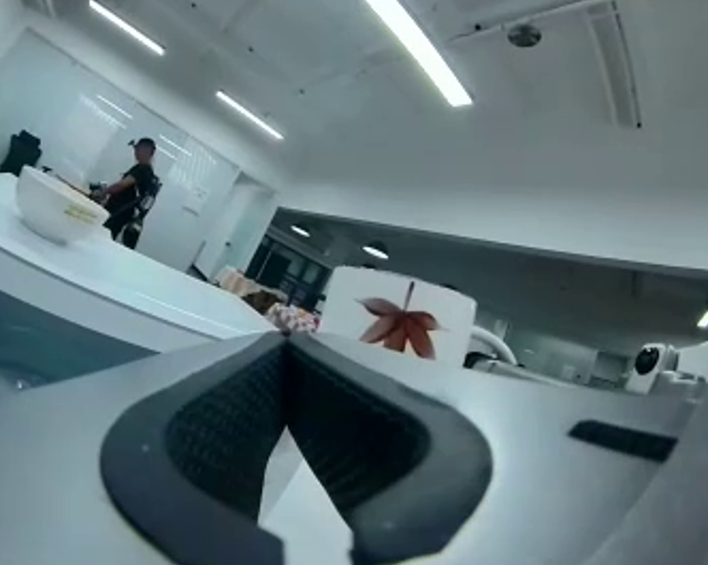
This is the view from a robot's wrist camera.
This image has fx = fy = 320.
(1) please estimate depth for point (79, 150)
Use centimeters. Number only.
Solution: 334.1
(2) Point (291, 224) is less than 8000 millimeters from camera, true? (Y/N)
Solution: Y
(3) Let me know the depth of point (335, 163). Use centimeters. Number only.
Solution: 478.6
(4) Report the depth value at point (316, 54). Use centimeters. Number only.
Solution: 333.4
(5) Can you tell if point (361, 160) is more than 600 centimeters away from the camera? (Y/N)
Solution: N
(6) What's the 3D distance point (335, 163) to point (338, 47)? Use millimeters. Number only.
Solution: 1896
